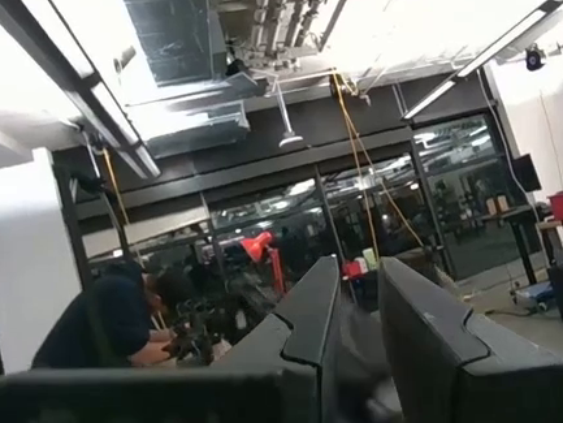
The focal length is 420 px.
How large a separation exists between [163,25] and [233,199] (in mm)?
2782

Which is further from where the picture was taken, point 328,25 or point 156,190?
point 156,190

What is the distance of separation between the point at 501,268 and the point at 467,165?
52.18 inches

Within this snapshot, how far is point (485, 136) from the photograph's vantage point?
515.6cm

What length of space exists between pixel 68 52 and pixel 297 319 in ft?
7.82

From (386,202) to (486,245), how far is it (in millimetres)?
1333

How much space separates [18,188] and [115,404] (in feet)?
9.43

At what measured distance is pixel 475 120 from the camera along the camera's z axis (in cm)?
518.2

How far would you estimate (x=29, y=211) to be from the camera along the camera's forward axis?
8.109 ft

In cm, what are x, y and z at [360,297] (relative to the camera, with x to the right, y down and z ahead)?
(90.5, 97.0, 476.5)

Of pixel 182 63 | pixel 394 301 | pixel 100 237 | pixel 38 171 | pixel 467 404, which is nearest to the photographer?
pixel 467 404

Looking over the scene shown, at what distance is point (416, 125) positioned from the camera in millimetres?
5201

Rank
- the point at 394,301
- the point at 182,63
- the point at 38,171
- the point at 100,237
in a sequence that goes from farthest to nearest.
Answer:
the point at 100,237, the point at 182,63, the point at 38,171, the point at 394,301

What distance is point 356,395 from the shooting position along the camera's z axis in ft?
1.01

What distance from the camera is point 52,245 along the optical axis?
94.69 inches

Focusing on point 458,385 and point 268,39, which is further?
point 268,39

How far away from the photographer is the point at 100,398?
37mm

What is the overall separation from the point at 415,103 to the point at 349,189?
1.40m

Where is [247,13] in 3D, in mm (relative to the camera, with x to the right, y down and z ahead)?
(-255, -1527, 3280)

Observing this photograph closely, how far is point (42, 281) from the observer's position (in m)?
2.38

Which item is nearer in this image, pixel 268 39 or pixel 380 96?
pixel 268 39

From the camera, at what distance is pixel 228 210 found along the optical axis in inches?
203.40

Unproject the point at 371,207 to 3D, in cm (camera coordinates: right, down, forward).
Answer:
(109.9, -4.9, 509.1)
